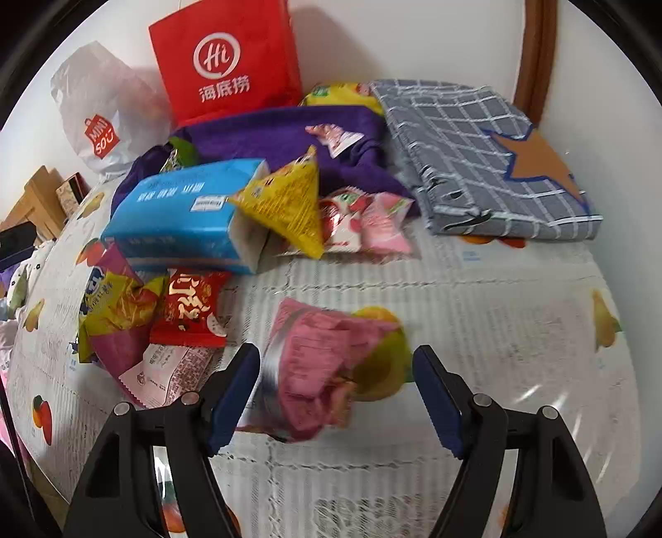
(1) So which is further, the grey checked cloth located at 476,153 or the tablecloth located at 517,315?
Solution: That's the grey checked cloth.
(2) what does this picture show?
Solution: A gripper reaching over a table covered with snack packets, bags and folded cloths.
(3) Which is nearer to the camera, would you say: the spot at pixel 478,305 or the spot at pixel 406,83?
Solution: The spot at pixel 478,305, it seems.
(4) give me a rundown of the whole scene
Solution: A cluttered table with a pale patterned cover holds colourful snack packets, a blue box, a purple cloth and a folded checked cloth. A red bag and a white plastic bag stand at the back against a white wall. Two dark gripper fingers with blue tips are on either side of a pink bundle in front.
(5) How far apart, point to point, are the grey checked cloth located at 476,153 and the tablecloth located at 517,315? A rough figure will do.
Solution: Close to 21 centimetres.
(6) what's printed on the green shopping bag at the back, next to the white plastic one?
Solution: That bag is red; it says Hi.
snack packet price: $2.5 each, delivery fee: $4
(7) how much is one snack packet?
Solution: One snack packet costs $2.5.
(8) camera to the spot at pixel 210,316 distance pls
A rough figure will do.
Solution: That's 15 centimetres.
